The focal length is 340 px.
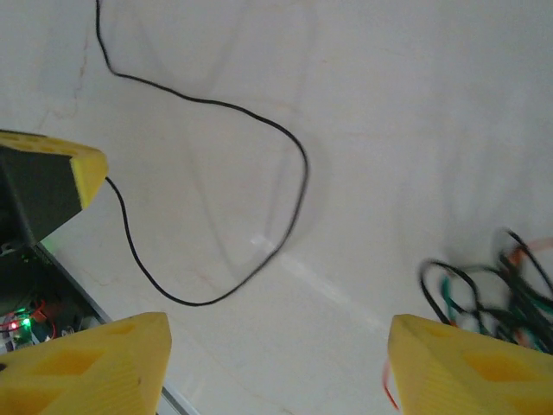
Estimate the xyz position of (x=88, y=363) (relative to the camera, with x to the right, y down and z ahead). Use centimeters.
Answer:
(-4.0, 3.4, 7.3)

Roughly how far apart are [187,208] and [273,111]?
0.102m

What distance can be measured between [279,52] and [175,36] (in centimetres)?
9.2

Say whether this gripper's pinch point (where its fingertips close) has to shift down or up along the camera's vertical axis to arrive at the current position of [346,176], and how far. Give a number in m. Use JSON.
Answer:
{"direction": "up", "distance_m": 0.052}

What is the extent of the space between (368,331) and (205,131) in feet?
0.568

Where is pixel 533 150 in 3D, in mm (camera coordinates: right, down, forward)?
(119, -26, 155)

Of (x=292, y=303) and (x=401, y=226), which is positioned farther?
(x=292, y=303)

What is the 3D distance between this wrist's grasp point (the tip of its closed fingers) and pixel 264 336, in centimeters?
15.4

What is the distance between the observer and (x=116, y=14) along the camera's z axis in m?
0.282

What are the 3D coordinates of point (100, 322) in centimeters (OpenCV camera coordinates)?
(-17.4, 11.4, 33.6)

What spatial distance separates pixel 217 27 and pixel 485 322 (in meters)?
0.243

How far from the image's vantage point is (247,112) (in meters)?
0.227

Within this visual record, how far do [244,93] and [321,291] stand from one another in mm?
139

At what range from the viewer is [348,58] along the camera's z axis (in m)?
0.192

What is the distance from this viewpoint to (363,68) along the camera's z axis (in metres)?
0.188

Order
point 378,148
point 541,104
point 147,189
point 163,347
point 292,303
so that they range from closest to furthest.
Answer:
point 163,347
point 541,104
point 378,148
point 292,303
point 147,189

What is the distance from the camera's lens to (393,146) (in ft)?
0.605

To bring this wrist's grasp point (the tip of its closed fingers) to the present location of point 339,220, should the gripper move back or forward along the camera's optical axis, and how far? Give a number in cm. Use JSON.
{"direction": "forward", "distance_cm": 10.9}

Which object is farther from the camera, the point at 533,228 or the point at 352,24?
the point at 352,24

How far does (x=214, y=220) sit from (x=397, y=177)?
13.1cm

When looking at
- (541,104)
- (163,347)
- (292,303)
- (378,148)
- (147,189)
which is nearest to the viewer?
(163,347)

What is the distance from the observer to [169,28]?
255 millimetres

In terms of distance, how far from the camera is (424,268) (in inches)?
7.16

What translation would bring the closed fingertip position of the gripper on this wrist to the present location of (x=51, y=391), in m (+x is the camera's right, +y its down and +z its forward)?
(-0.041, -0.001, -0.035)

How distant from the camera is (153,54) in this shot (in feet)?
0.872

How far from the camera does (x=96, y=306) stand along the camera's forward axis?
33.6 cm

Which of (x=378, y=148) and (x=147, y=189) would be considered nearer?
(x=378, y=148)
